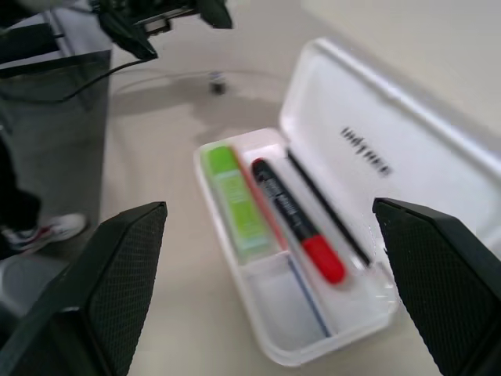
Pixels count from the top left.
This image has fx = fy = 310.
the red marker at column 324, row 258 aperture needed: 0.015 m
